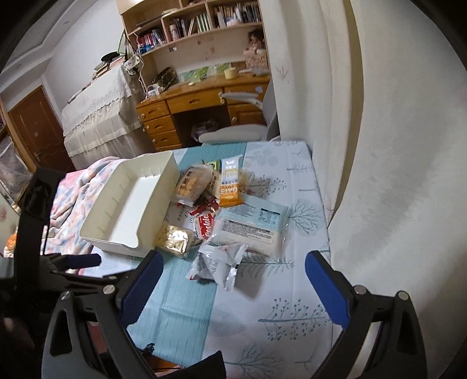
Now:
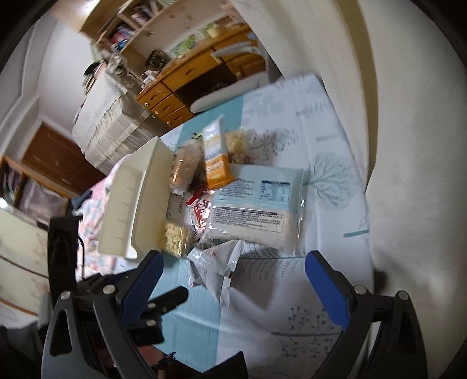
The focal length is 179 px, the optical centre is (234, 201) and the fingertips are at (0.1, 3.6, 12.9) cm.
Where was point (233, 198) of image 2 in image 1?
[239, 215]
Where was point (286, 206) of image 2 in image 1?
[276, 228]
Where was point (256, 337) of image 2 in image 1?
[245, 323]
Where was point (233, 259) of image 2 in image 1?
[239, 256]
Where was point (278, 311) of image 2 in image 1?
[264, 302]
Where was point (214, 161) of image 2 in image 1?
[229, 186]
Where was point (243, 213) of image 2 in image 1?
[245, 227]
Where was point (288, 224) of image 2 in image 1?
[276, 239]
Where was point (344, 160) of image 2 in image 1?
[316, 206]
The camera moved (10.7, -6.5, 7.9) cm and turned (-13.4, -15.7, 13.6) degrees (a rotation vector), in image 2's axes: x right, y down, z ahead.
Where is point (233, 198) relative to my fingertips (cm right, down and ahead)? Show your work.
Match in image 1: (239, 215)
Lens distortion: small
Without the rotation = (239, 215) rotated by (13.4, 15.7, -13.6) degrees = (288, 165)
Shift in x = 288 - 233 = 55 px
Pixels from centre = 288 - 234 = 54 px
Depth = (focal length * move right - pixels from centre * move ahead) / shift = (179 * 10.7 - 54 * 7.9) / 55 = (1915.3 - 426.6) / 55 = 1488.7 / 55 = 27.1 cm
Right of the camera = (x - centre x) * depth / focal length = (233 - 234) * 27.1 / 179 = -0.2 cm
Down from the camera = (y - centre y) * depth / focal length = (198 - 201) * 27.1 / 179 = -0.5 cm
Offset = (right, down, depth) - fingertips = (-0.2, -0.5, 27.1) - (0.1, 3.6, 12.9) = (-0.3, -4.1, 14.2) cm
Between the fingers? no
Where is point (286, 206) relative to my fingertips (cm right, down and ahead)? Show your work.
Match in image 1: (276, 228)
Lens distortion: small
Without the rotation = (276, 228) rotated by (13.4, 15.7, -13.6) degrees = (333, 169)
Shift in x = 333 - 286 = 47 px
Pixels from centre = 333 - 234 = 99 px
Depth = (focal length * move right - pixels from centre * move ahead) / shift = (179 * 10.7 - 99 * 7.9) / 47 = (1915.3 - 782.1) / 47 = 1133.2 / 47 = 24.1 cm
Right of the camera: about 7.2 cm
Down from the camera: about 0.7 cm
Offset = (right, down, depth) - fingertips = (7.2, 0.7, 24.1) - (0.1, 3.6, 12.9) = (7.1, -2.9, 11.2) cm
Between the fingers? no
